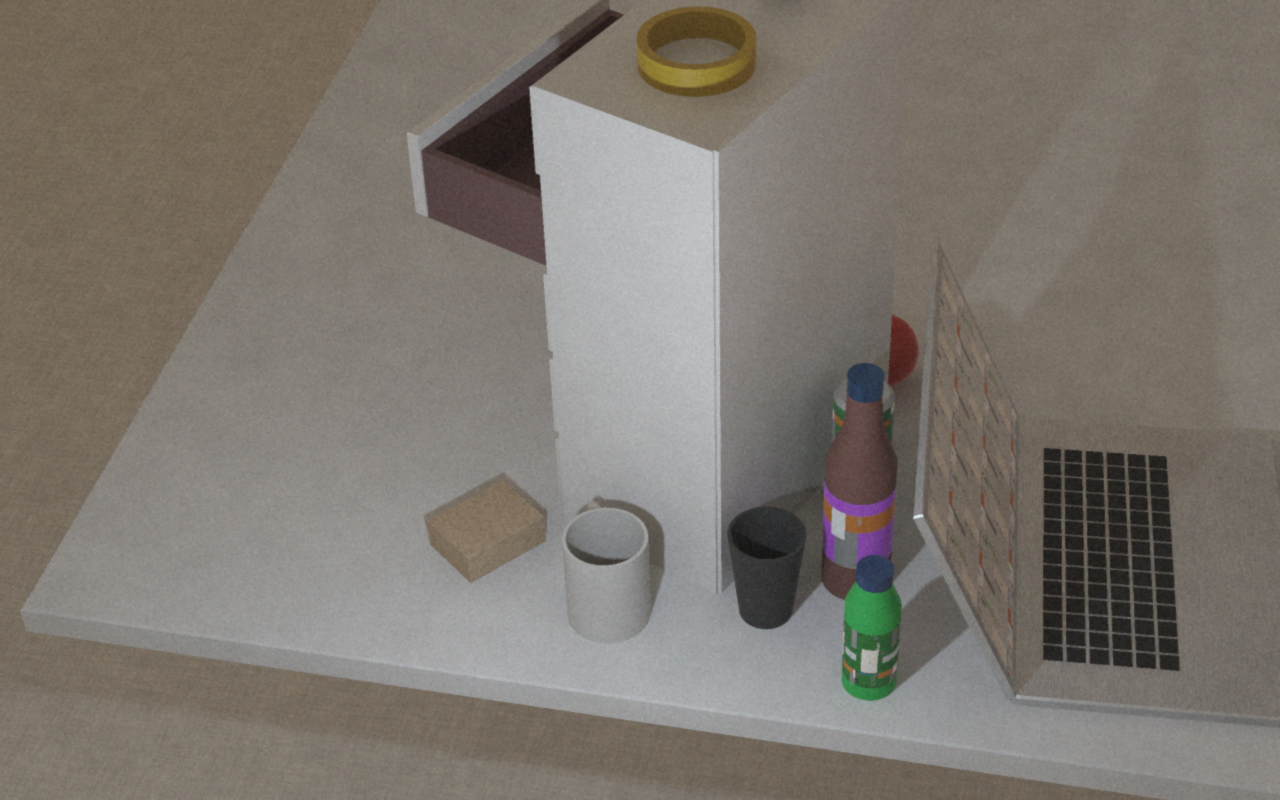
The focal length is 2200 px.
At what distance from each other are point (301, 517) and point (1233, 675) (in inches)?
32.53

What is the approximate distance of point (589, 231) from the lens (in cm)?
173.8

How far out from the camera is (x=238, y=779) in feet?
8.419

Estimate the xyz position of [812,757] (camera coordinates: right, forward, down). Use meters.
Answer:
(0.201, 2.566, 0.417)

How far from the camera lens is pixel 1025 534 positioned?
1937mm

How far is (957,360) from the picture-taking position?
1.892 m

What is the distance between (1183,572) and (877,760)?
742 millimetres

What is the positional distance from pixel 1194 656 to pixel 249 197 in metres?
2.023

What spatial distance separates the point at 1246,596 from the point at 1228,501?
11.8 centimetres

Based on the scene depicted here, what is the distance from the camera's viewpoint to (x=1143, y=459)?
2.005 metres

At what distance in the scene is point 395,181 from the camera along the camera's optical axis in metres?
2.396

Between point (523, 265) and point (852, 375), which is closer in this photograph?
point (852, 375)

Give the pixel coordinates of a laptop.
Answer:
(1097,543)

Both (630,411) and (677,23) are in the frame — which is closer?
(677,23)

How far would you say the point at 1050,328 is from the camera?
2.172m

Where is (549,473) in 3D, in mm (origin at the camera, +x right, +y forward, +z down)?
(-84, 2033, 68)

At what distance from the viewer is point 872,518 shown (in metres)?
1.834

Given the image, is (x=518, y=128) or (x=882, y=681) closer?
(x=882, y=681)
